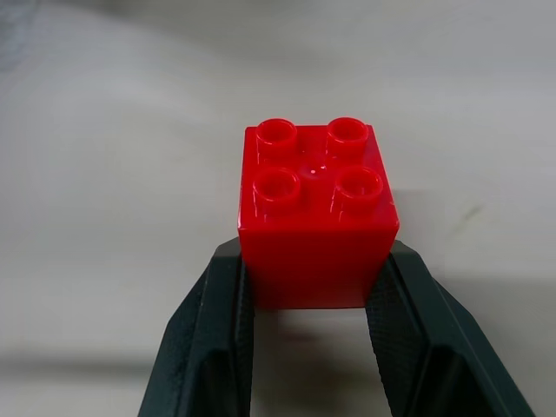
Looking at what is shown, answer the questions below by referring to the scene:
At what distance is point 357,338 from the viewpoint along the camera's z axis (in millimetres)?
89

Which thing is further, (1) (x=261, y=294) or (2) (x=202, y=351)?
(1) (x=261, y=294)

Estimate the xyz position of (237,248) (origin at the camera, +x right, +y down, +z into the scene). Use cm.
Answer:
(-0.8, 1.0, 8.1)

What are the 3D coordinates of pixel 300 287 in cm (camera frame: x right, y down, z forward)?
(0.6, 1.8, 8.0)

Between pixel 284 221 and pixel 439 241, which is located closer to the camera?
pixel 284 221

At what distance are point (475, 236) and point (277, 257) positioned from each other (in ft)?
0.24

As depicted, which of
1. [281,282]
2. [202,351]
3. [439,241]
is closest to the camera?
[202,351]

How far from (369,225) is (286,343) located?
0.139 ft

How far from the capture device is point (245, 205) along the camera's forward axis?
7.1cm

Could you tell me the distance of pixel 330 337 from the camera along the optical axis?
0.293ft

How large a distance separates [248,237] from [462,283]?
0.229ft

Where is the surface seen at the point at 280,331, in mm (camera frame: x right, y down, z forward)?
(2, 33, 91)

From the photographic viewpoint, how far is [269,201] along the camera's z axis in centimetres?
6.6

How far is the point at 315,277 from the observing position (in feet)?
0.25

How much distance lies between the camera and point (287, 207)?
0.07m

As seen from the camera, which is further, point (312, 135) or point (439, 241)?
point (439, 241)

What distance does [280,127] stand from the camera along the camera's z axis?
0.269 ft

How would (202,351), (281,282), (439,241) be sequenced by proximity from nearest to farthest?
(202,351)
(281,282)
(439,241)

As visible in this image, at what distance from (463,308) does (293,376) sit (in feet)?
0.14

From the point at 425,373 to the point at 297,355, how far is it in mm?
35

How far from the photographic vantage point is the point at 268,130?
82 millimetres

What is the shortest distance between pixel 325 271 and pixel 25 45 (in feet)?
0.69

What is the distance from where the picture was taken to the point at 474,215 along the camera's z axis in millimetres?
113
